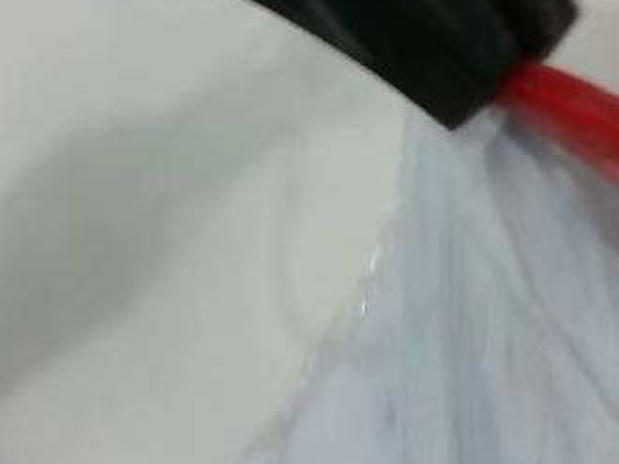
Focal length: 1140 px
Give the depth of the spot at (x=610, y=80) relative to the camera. 39 cm
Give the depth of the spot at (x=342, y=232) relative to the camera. 43 cm
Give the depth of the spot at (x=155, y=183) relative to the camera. 51 cm
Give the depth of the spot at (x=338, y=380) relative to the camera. 40 cm
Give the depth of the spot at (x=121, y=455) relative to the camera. 45 cm
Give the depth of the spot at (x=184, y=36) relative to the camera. 54 cm
